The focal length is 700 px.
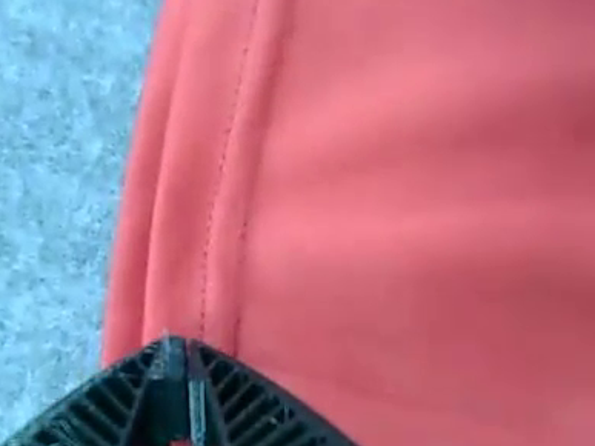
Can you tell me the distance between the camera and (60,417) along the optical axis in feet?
0.33

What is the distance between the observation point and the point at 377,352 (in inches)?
5.53

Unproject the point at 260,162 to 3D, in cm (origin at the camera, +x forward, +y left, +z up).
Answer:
(14.3, 0.8, 1.2)

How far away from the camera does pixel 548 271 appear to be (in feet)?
0.47

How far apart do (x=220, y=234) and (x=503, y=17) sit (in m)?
0.07

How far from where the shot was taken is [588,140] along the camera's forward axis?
147mm

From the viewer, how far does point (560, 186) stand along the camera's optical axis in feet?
0.48

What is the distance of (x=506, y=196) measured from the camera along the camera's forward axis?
0.14 metres

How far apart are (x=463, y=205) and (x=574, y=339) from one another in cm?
3.3

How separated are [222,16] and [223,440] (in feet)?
0.28

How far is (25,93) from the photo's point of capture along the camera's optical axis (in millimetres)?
151

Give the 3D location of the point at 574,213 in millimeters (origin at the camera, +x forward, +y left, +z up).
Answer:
(145, -53, 2)

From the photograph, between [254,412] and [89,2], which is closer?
[254,412]

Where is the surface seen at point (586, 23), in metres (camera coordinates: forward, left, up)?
(0.149, -0.057, 0.039)

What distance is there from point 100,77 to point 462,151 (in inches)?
3.08

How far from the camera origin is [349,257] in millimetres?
141

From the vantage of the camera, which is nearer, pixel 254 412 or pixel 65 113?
pixel 254 412

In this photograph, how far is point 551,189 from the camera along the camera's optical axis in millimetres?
145

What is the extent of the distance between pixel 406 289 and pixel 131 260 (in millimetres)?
55
